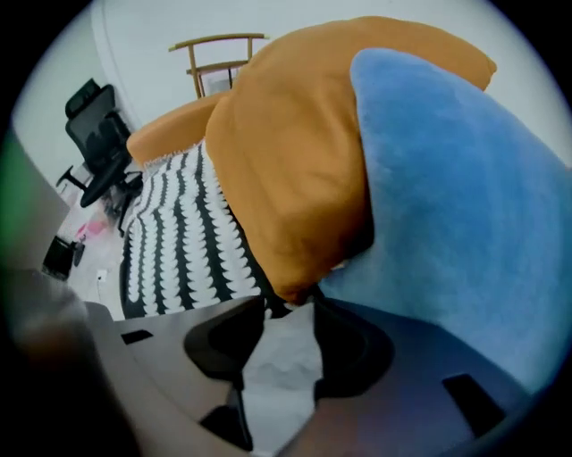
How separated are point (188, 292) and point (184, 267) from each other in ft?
0.147

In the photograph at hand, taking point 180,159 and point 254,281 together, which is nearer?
point 254,281

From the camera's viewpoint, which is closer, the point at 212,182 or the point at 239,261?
the point at 239,261

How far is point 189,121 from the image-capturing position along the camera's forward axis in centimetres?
35.6

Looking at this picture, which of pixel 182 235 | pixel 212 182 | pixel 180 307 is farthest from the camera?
pixel 212 182

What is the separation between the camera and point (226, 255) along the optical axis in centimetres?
21.4

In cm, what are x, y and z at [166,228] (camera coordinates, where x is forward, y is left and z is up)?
(23.4, 25.6, -0.2)

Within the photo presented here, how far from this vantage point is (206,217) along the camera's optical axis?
247 millimetres

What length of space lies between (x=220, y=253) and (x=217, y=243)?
0.78 inches

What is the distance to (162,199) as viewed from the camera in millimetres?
267

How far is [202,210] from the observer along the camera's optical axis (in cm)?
25.4

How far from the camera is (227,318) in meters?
0.058

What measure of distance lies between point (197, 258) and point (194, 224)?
7.3cm

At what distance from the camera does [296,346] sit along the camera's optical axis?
0.152 m

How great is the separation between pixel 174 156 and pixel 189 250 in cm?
37.8

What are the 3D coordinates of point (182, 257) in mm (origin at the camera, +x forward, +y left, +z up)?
(208, 189, -53)

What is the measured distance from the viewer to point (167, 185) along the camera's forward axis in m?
0.289
